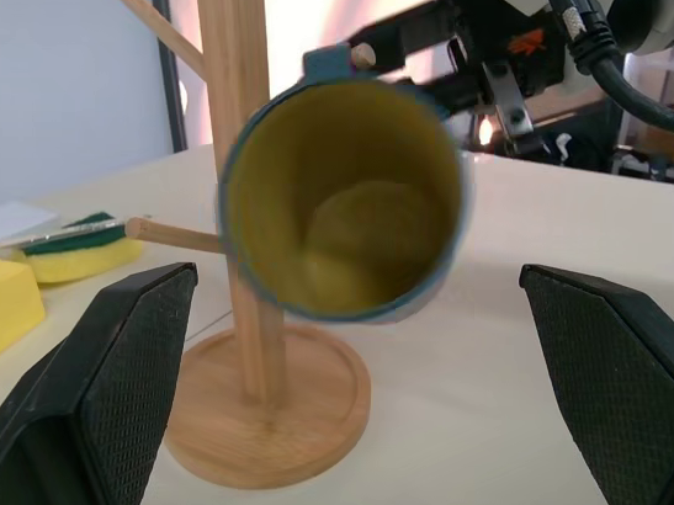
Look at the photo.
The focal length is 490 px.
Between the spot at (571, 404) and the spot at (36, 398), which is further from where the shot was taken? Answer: The spot at (571, 404)
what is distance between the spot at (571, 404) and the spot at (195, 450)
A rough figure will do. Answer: 213 mm
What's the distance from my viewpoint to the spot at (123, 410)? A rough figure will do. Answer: 67 mm
